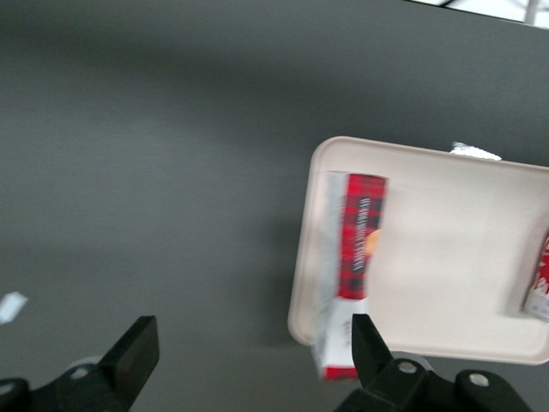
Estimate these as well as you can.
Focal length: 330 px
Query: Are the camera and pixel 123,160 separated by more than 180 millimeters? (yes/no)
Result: Yes
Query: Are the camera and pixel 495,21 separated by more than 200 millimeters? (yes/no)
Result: Yes
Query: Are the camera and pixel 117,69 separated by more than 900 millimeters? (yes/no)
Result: No
